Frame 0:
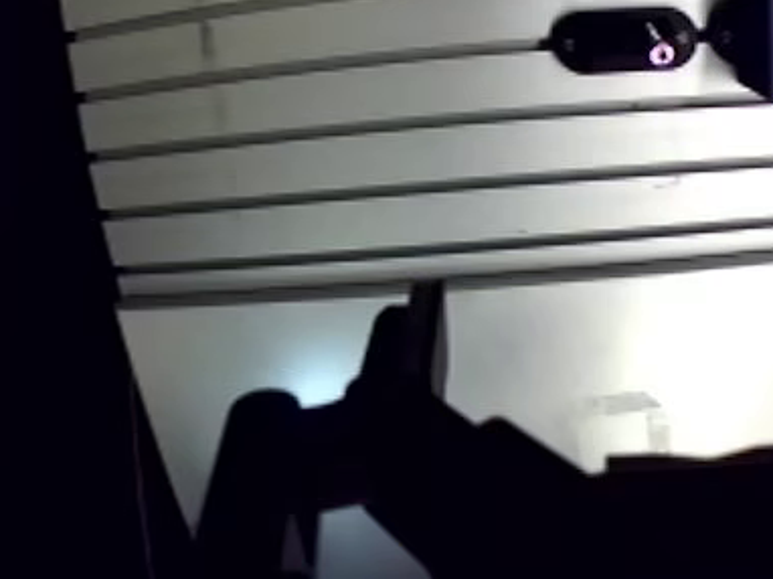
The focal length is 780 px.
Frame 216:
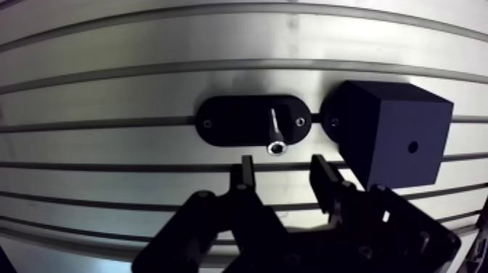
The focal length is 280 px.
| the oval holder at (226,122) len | 10.5 centimeters |
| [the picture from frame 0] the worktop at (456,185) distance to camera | 58.6 centimeters |
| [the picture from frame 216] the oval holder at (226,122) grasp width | 4.4 centimeters |
